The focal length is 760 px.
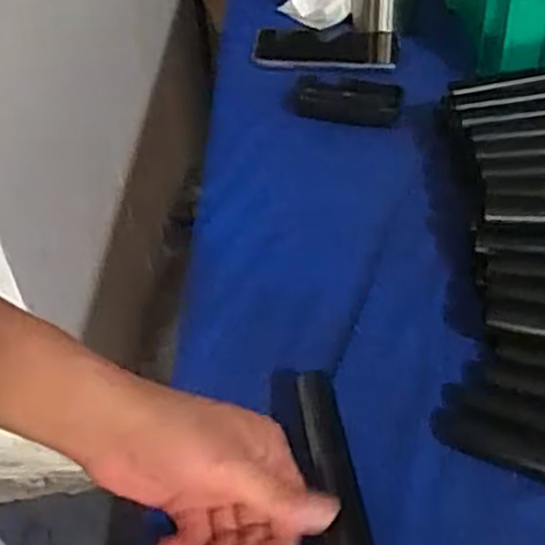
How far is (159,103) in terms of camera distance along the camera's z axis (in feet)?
5.507

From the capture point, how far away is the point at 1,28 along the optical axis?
102.2cm

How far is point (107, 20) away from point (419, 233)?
33.76 inches

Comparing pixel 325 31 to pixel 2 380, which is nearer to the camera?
pixel 2 380

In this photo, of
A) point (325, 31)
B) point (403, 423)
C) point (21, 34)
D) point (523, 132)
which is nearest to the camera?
point (403, 423)

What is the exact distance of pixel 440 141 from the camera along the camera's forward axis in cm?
71.6

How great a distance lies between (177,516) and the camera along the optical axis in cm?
43.2

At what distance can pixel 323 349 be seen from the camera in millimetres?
543

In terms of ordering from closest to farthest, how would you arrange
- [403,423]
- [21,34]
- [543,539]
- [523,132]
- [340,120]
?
1. [543,539]
2. [403,423]
3. [523,132]
4. [340,120]
5. [21,34]

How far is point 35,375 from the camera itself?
400mm

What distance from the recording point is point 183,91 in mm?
1698

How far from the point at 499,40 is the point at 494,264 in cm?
30.4

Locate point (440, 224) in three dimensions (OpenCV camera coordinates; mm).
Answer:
(145, -41, 643)

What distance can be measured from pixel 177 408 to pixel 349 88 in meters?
0.495

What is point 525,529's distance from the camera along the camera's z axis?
43.9 cm

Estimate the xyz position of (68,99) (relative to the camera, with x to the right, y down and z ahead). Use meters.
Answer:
(-0.301, -0.257, 1.192)

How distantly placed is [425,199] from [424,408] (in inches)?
9.17

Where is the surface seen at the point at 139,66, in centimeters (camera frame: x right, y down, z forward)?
(-23.8, -37.3, 143.9)

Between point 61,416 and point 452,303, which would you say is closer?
point 61,416

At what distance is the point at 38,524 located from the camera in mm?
565

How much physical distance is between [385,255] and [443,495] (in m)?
0.224

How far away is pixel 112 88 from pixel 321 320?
0.887 m
